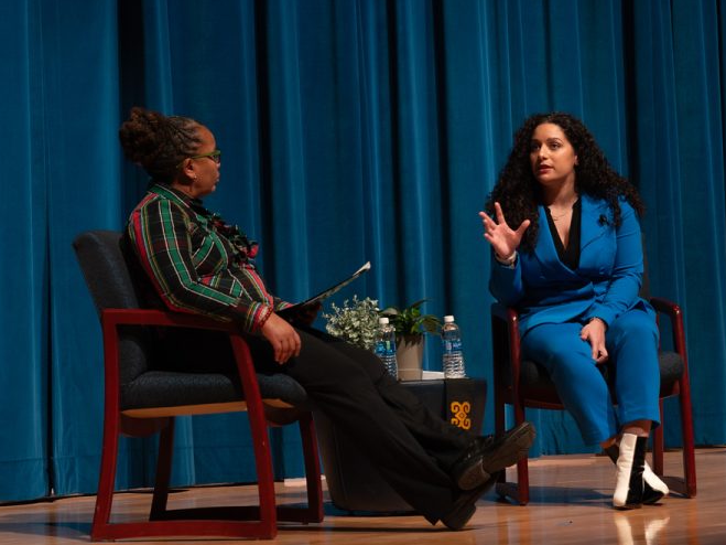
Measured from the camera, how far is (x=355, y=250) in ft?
35.2

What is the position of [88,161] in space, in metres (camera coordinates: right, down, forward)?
(-0.89, -0.36, 9.68)

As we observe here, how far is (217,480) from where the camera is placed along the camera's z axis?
33.1 ft

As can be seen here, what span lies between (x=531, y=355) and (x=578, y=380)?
37cm

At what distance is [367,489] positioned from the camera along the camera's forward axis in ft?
25.0

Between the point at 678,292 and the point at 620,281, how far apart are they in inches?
169

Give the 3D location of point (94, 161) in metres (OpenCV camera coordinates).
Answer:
(-0.88, -0.36, 9.69)

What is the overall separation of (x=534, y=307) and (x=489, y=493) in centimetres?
78

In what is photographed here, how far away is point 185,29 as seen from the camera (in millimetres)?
10175

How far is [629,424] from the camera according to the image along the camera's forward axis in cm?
747

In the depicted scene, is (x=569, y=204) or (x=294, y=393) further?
(x=569, y=204)

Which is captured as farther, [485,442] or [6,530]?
[6,530]

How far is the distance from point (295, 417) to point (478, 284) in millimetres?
4084

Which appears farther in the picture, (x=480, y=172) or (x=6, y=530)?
(x=480, y=172)

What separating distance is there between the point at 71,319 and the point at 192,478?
2.26ft

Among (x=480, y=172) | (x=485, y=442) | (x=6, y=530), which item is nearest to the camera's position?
(x=485, y=442)

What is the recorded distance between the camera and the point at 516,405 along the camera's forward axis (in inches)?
307

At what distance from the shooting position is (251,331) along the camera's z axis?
6556 millimetres

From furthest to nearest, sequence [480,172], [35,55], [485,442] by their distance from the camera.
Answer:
[480,172], [35,55], [485,442]

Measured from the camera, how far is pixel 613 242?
8.13 m

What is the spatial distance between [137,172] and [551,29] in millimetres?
2640

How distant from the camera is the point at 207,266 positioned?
679cm

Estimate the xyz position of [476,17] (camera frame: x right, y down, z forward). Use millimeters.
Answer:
(435, -978, 11407)
